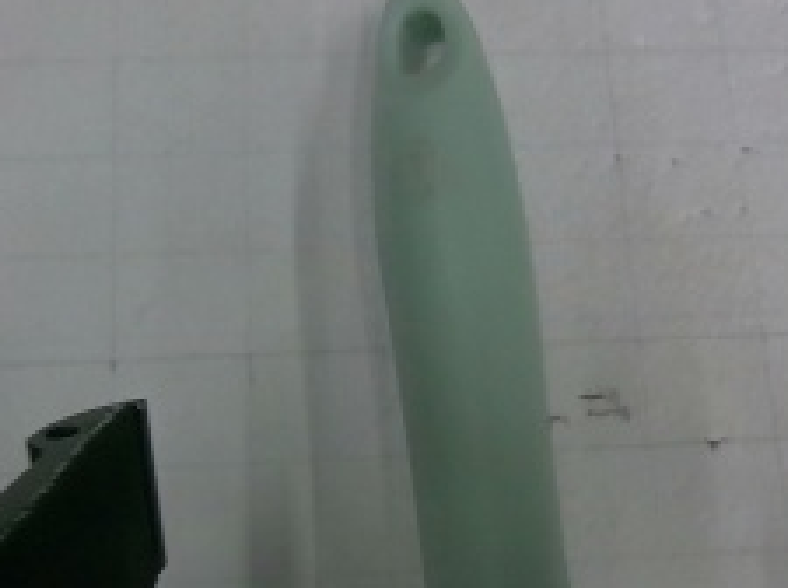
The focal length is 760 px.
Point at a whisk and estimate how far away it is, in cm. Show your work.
Pixel: (450, 211)
Endpoints: (403, 415), (546, 397)
Apparent span = √((546 − 403)² + (415 − 397)²) = 144 px
Physical span ≈ 2.2 cm
Distance = focal length × physical span ÷ apparent span = 760 × 2.2 ÷ 144 = 11.6 cm
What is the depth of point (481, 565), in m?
0.110
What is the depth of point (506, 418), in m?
0.115
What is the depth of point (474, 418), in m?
0.115
